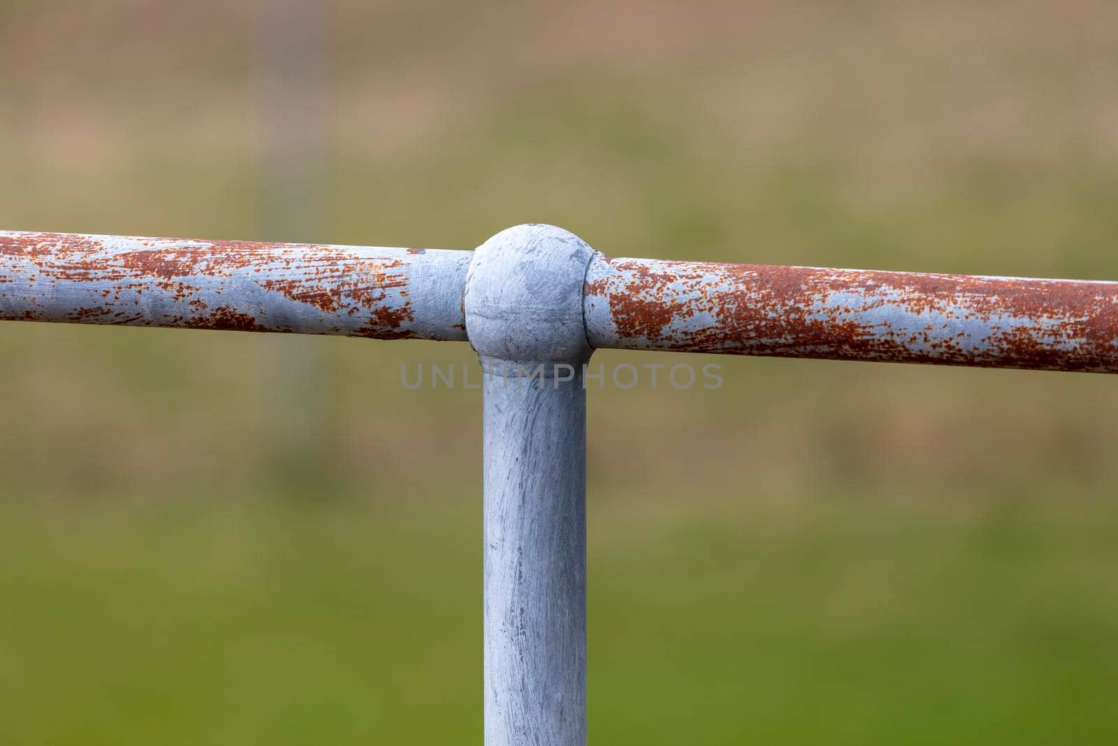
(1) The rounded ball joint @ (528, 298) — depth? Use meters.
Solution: About 0.756 m from the camera.
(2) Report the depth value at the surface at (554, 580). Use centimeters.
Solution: Its depth is about 78.9 cm.
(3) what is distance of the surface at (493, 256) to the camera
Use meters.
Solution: The camera is 0.766 m from the surface at (493, 256).
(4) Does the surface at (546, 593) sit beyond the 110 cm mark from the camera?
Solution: No
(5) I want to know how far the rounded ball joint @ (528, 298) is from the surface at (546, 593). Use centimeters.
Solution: Looks like 14.7 cm.
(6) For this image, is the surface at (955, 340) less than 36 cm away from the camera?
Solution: No
